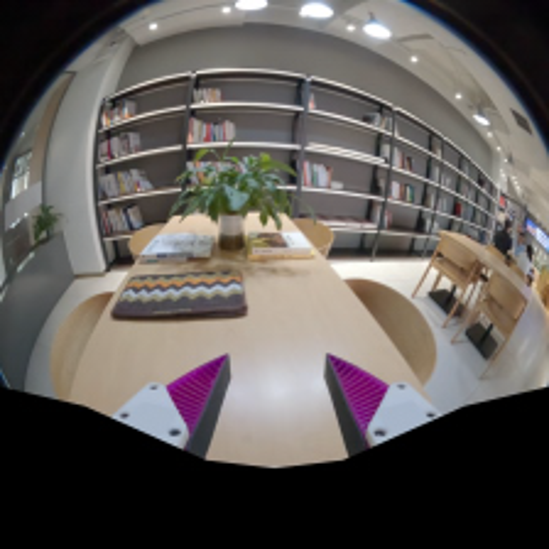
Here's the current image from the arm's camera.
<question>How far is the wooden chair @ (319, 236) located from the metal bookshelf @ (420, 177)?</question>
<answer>about 212.2 cm</answer>
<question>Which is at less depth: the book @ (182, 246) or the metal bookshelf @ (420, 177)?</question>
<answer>the book</answer>
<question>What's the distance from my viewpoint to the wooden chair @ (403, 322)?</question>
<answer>about 55.4 cm</answer>
